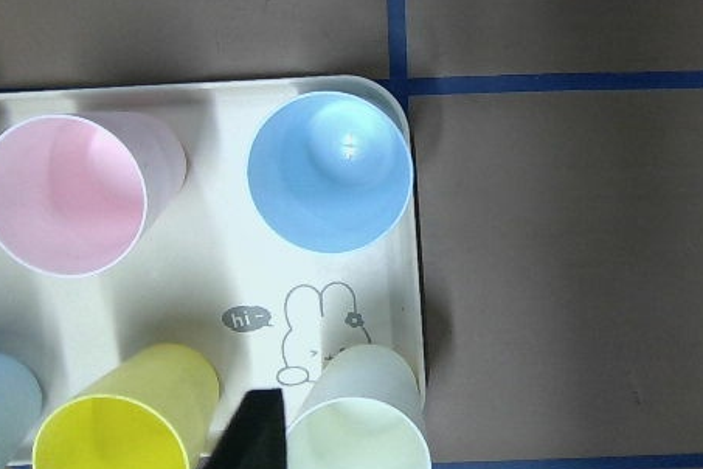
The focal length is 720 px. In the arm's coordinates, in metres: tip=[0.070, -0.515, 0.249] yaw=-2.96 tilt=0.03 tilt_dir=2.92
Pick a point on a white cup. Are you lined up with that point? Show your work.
White cup: at (356, 448)
Spot straight below the gripper: (468, 187)
Offset right in the image ≈ -0.069 m
Offset up in the image ≈ -0.151 m
Image right, in the arm's axes = (cos(yaw), sin(yaw)) = (cos(-2.96), sin(-2.96)) = (-0.984, -0.181)
Image up, in the arm's axes = (-sin(yaw), cos(yaw)) = (0.181, -0.984)
Move = offset right × image right + offset up × image up = -0.069 × (-0.984, -0.181) + (-0.151) × (0.181, -0.984) = (0.041, 0.161) m
Target = tip + move = (0.070, -0.515) + (0.041, 0.161) = (0.111, -0.354) m
Distance to move = √(0.041² + 0.161²) = 0.166 m
Lined up (within 0.02 m)? 0.166 ≥ 0.02, so no
